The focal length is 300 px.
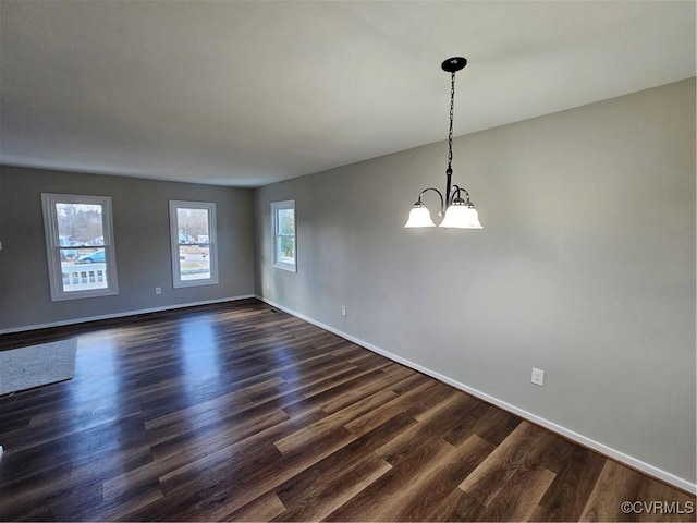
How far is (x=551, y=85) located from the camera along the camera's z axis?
177 centimetres

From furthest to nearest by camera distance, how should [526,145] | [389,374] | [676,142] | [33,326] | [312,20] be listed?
1. [33,326]
2. [389,374]
3. [526,145]
4. [676,142]
5. [312,20]

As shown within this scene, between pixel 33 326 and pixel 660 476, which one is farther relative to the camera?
pixel 33 326

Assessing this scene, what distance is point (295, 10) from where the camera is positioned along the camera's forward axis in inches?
46.4

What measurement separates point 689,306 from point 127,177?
6.59 m

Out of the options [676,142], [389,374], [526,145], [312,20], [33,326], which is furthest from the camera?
[33,326]

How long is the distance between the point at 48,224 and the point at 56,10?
4.54 meters

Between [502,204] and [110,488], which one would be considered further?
[502,204]

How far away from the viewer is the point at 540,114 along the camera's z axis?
7.19 ft

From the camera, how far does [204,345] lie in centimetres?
383

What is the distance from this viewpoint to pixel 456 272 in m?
2.79

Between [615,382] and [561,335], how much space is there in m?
0.40

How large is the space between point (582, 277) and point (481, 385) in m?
1.25

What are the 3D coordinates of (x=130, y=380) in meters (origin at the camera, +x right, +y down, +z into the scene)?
(-2.14, 1.17, 2.94)

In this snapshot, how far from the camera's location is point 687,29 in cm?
129

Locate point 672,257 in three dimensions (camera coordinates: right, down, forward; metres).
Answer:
(1.90, -0.02, 1.75)

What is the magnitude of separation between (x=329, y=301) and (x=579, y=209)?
3.14 metres

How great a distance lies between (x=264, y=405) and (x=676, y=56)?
134 inches

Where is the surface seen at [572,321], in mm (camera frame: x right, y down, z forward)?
(1609, 435, 2148)

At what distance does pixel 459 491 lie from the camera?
5.71 ft

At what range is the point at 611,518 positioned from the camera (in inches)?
62.9

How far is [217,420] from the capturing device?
2.36 metres

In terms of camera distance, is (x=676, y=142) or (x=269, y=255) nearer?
(x=676, y=142)
